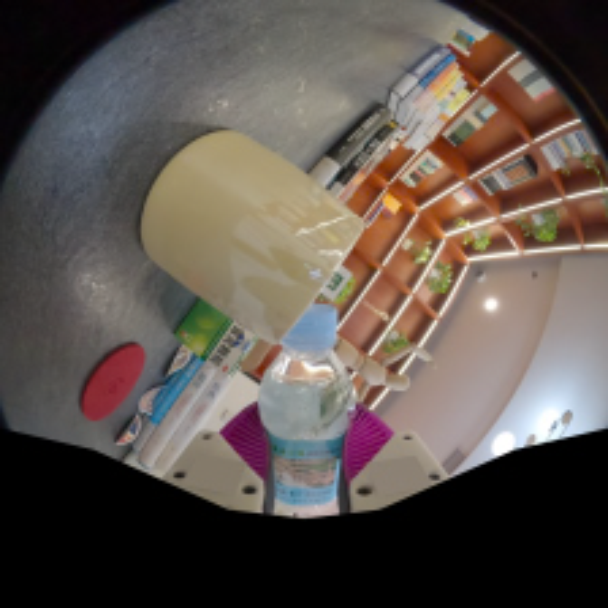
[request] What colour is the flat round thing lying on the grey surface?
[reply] Red
[request] How far does the red disc seen at (118,378) lie from the point of view of this shot in cm?
[reply] Looks like 13.8 cm.
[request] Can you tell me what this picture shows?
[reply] A fisheye view from a gripper holding a plastic bottle with a blue cap, near a large beige cylinder on a grey surface, with books and lit wooden shelves with plants in the background.
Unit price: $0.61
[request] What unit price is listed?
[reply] The listed unit price is $0.61.
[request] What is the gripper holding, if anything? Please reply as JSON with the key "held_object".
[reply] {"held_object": "clear plastic bottle"}
